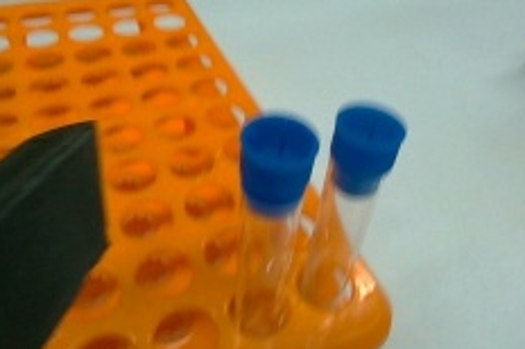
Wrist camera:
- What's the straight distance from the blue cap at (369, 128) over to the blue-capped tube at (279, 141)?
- about 2.5cm
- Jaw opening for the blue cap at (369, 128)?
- about 1.4cm
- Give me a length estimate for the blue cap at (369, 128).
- about 2.2cm
